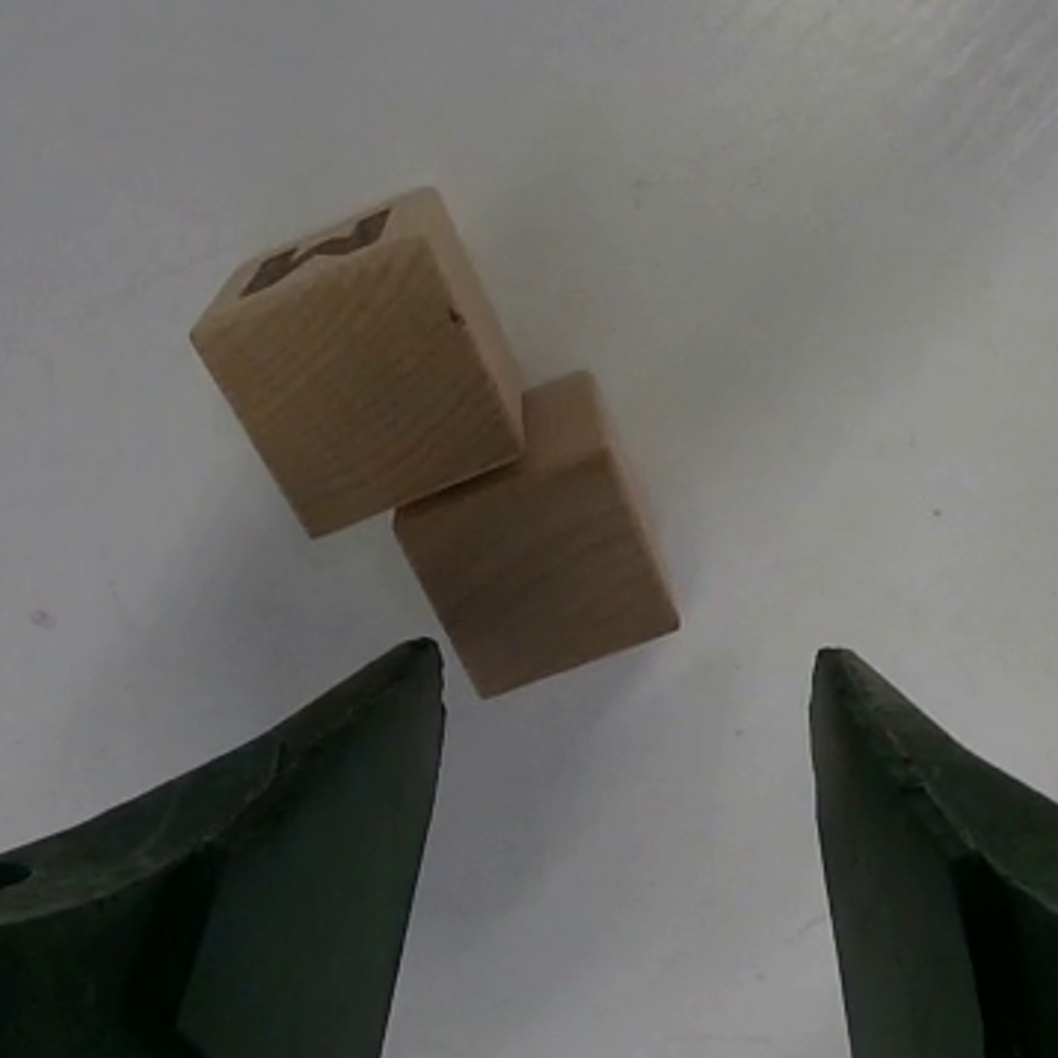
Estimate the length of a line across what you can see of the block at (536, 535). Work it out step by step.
Physical span: about 3.0 cm
Endpoints: (421, 581), (639, 496)
Span in pixels = sqrt((639 - 421)^2 + (581 - 496)^2) = 234 px
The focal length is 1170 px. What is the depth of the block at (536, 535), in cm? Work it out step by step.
Distance from the camera = focal length * physical span / span in pixels = 1170 * 3.0 / 234 = 15.0 cm
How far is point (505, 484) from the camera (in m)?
0.15
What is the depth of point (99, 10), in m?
0.14
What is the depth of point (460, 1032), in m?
0.23
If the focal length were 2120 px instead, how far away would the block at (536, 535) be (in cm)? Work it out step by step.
Distance from the camera = focal length * physical span / span in pixels = 2120 * 3.0 / 234 = 27.2 cm
